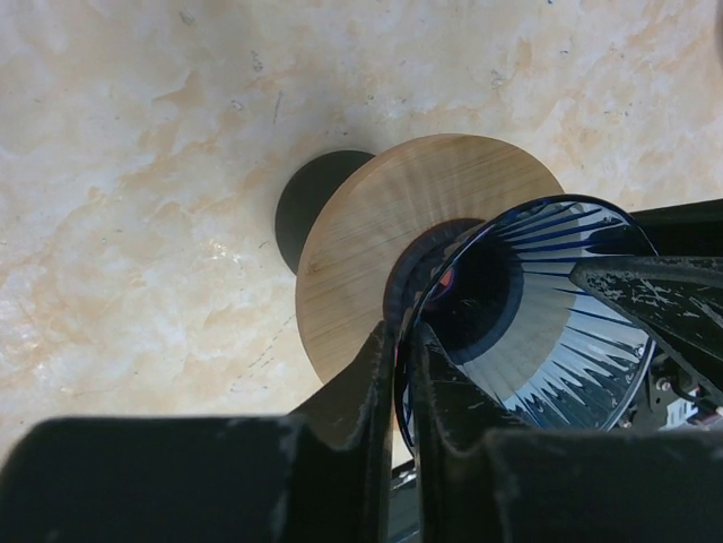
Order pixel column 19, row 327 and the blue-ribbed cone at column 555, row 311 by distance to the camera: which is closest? the blue-ribbed cone at column 555, row 311
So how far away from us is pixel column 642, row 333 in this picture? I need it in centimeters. 16.2 centimeters
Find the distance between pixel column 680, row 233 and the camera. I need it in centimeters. 14.0 centimeters
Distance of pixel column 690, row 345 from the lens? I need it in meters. 0.143 meters
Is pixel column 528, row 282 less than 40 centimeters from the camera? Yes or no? yes
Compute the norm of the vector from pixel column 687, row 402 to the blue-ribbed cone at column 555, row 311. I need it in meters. 0.420 meters
